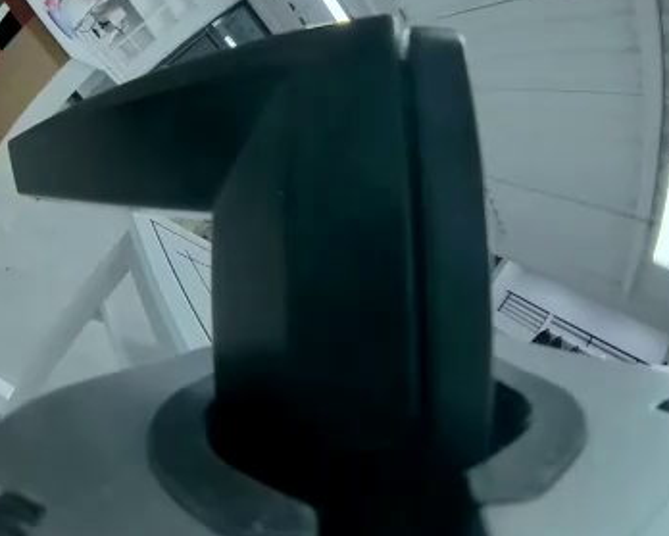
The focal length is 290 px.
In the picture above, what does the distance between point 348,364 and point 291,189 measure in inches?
1.65

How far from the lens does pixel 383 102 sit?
5.3 centimetres

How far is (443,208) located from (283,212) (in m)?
0.04

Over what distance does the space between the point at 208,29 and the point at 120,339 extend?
14.035 feet

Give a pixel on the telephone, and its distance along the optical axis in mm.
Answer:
[329, 218], 61 mm

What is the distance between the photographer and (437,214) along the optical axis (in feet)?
0.19

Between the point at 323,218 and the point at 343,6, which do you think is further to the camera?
the point at 343,6

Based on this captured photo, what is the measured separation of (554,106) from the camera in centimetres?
160.7

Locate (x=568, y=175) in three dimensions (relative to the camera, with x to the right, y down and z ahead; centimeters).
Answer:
(214.6, -73.2, 209.6)

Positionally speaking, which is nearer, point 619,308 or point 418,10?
point 418,10

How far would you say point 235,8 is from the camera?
9.515 feet

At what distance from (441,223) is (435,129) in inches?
0.82

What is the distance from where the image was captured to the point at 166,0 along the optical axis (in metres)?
2.12

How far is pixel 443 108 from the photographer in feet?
0.17

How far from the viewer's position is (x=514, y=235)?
3.83 meters

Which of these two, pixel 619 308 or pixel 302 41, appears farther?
pixel 619 308

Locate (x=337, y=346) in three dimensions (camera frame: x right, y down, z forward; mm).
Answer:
(1, 18, 68)

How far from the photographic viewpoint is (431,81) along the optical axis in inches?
2.06
